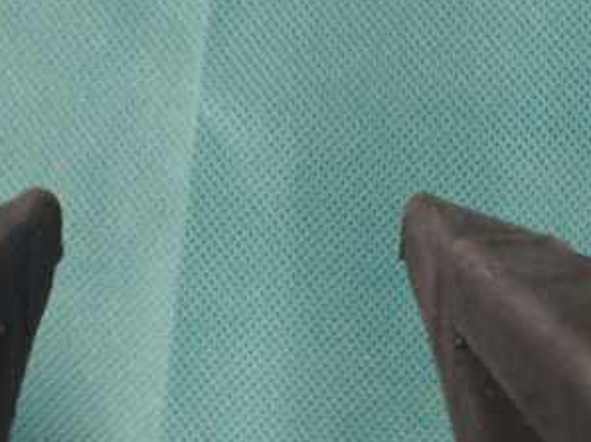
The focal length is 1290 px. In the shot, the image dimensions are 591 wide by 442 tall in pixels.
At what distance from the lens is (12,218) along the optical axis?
0.137m

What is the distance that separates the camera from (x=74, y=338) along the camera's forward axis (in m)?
0.218

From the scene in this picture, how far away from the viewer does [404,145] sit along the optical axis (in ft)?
0.726

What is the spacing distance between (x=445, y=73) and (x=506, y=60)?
0.011 m

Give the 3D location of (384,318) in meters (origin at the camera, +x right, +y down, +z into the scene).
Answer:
(0.015, 0.017, 0.220)

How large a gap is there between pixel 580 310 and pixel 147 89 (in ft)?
0.417

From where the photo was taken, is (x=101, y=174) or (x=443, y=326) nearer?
(x=443, y=326)

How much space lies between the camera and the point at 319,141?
22.1 cm

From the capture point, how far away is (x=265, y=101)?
0.221 meters

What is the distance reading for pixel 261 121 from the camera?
0.724ft

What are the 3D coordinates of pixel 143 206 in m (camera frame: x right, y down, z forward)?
(-0.026, -0.003, 0.219)

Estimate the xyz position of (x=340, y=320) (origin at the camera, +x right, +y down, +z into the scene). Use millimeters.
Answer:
(8, 17, 219)

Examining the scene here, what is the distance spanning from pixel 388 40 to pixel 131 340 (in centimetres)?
6.8

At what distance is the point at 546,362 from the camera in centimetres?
10.6

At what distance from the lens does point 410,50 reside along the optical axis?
0.728ft

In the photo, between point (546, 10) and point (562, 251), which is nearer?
point (562, 251)

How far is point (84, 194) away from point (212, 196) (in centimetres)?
2.2

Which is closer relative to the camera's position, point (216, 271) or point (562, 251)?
point (562, 251)

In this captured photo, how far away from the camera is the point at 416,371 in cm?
21.9

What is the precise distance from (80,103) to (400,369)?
2.81 inches

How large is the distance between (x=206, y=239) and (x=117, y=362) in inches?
1.01
